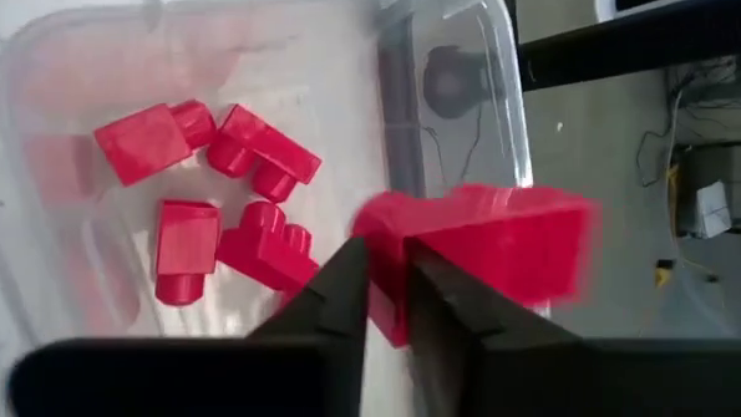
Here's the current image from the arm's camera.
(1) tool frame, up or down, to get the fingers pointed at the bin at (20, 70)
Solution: up
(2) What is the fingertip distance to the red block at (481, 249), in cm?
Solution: 2.6 cm
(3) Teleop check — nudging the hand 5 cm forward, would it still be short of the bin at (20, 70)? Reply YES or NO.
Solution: YES
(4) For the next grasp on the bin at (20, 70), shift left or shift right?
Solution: left
